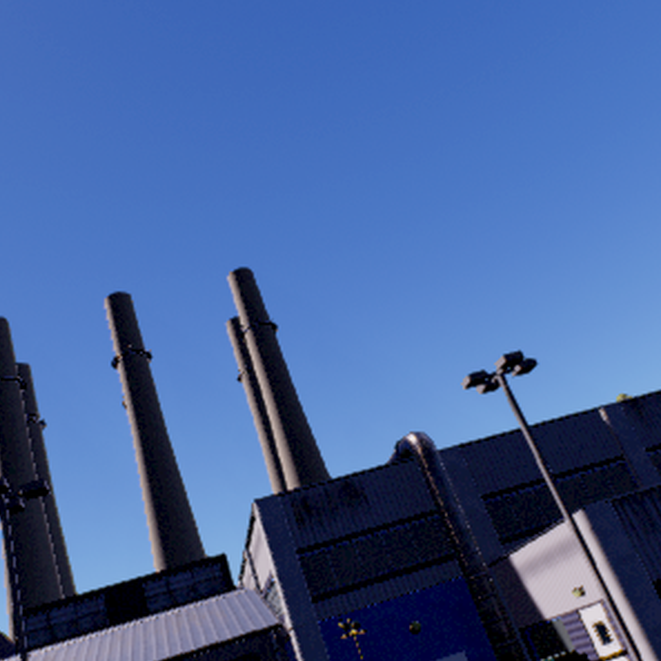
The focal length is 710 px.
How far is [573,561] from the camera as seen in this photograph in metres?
22.3

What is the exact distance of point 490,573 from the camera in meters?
27.7

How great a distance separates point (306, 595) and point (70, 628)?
14939 mm

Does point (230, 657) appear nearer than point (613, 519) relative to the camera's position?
No

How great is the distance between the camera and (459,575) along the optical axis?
27403mm

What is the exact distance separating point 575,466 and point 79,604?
24637 mm

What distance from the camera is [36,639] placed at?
33122 mm

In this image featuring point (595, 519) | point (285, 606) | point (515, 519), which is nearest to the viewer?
point (595, 519)

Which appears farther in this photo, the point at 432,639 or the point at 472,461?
the point at 472,461

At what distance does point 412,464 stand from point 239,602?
10.1 meters

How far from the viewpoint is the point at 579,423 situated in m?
32.0

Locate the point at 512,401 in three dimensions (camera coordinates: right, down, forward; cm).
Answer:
(566, 243, 2276)

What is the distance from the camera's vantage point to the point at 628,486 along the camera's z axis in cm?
3095

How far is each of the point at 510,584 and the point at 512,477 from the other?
4.95m

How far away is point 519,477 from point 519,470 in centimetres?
30

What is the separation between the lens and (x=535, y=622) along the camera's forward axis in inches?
999

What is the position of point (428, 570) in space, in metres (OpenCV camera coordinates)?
(3.73, 9.58, 27.55)

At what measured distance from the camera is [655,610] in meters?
19.8

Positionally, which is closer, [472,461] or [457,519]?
[457,519]

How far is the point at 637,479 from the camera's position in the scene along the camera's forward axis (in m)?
30.9

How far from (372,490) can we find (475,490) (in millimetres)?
4241

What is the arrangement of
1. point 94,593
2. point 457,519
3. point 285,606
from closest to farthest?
1. point 285,606
2. point 457,519
3. point 94,593

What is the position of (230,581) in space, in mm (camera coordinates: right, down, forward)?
(-5292, 13280, 35884)
